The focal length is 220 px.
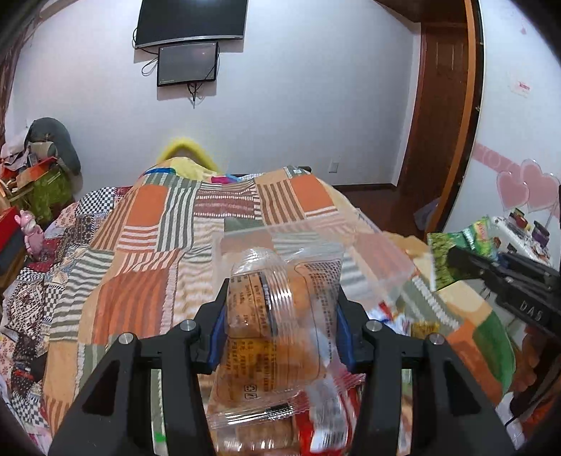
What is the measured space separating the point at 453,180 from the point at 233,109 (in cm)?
148.2

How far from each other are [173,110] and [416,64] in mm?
2254

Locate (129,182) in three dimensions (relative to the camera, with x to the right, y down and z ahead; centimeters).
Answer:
(-113.3, -33.7, 132.9)

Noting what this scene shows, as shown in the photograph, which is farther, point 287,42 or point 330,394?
point 287,42

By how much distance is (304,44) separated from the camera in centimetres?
117.9

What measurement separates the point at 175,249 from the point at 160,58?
4.177 feet

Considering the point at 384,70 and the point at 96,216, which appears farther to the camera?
the point at 384,70

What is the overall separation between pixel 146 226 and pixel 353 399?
2.004 ft

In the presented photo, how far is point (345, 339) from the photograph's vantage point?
75 millimetres

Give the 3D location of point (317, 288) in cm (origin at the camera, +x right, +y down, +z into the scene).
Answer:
(1.7, 2.8, 9.8)

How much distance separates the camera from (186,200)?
60.8 centimetres

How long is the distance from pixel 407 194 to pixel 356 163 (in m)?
0.660

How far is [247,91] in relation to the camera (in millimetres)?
1294

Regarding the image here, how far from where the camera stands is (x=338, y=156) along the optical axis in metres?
1.826

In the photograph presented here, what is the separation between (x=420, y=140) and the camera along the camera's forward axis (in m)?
1.685

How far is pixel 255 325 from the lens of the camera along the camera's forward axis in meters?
0.085

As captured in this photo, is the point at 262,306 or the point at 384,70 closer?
the point at 262,306

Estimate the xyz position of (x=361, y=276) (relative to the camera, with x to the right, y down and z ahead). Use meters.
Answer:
(0.131, 0.078, 0.331)

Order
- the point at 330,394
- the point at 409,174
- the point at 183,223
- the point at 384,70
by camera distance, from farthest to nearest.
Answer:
1. the point at 409,174
2. the point at 384,70
3. the point at 183,223
4. the point at 330,394

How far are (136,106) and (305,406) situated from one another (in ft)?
5.464

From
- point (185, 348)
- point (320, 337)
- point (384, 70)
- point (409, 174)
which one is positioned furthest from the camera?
point (409, 174)

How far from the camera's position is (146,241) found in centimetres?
50.4

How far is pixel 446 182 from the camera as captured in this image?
100.2 centimetres
